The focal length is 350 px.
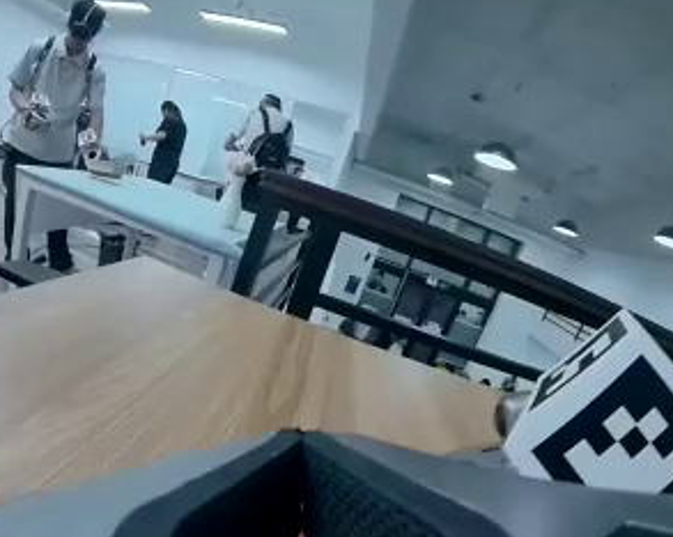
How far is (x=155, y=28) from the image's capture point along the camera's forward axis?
14.616 feet

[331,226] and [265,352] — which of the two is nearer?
[265,352]

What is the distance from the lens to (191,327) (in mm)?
472

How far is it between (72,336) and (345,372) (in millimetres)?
382

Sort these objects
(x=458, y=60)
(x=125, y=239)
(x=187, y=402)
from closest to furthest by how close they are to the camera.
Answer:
(x=187, y=402) → (x=125, y=239) → (x=458, y=60)

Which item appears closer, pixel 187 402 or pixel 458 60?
pixel 187 402

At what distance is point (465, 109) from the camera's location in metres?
4.945

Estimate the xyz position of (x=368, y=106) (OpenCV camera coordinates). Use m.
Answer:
(0.385, -1.819, 3.694)

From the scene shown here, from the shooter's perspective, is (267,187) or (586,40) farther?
(586,40)

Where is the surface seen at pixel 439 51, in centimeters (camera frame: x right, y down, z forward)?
(131.4, -264.4, 379.7)

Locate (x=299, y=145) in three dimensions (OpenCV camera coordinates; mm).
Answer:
(-581, -2019, 5461)

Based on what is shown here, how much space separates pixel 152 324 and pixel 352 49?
5.230 m

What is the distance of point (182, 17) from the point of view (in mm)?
4427

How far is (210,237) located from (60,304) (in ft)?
2.361

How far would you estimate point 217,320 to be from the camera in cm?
52.6

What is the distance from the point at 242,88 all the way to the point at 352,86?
1.670 metres

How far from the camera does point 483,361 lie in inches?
31.59

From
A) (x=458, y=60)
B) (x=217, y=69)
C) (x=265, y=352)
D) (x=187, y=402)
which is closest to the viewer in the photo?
(x=187, y=402)

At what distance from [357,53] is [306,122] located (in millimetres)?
1330

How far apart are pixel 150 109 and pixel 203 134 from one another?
3.138ft

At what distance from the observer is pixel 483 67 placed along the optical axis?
149.29 inches

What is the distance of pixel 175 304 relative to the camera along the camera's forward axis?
1.700ft

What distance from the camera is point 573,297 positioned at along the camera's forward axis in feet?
2.458
